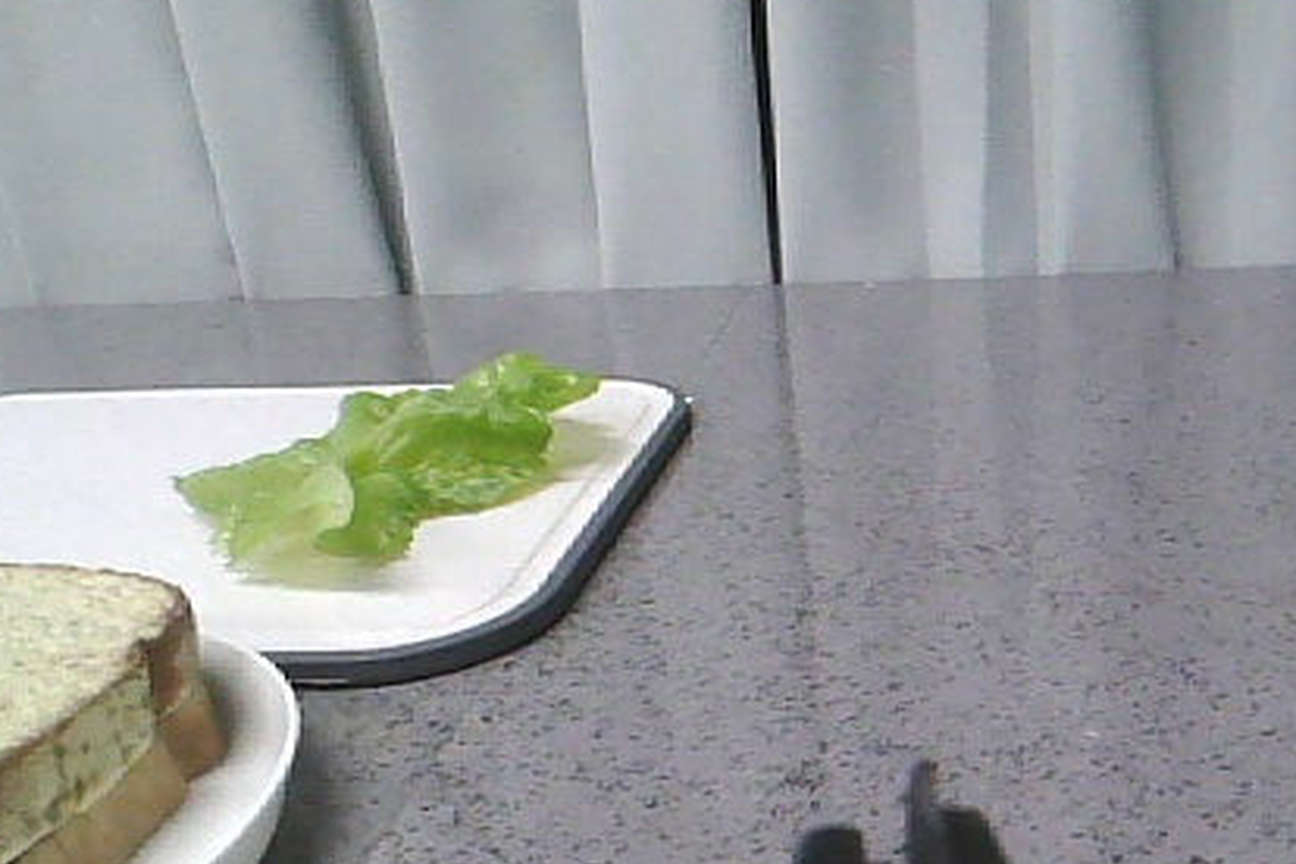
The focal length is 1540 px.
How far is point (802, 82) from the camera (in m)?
0.760
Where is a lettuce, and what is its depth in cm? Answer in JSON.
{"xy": [411, 458], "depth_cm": 49.4}
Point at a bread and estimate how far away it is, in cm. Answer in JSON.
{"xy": [48, 718], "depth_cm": 29.4}
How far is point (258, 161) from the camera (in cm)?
78.8
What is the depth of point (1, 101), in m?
0.785
